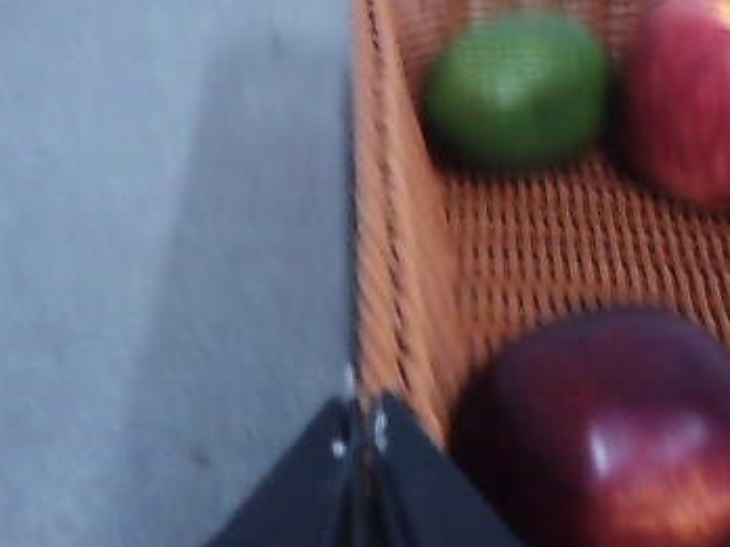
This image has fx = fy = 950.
For this image, determine the depth of the spot at pixel x=361, y=497.
Answer:
~111 mm
Camera-to-spot at pixel x=158, y=428 range?
Answer:
~270 mm
camera to the spot at pixel x=66, y=422 longer than camera to the spot at pixel x=535, y=483?
Answer:
yes
what is distance between the spot at pixel x=158, y=428 and the spot at pixel x=361, y=497
Answer:
~170 mm
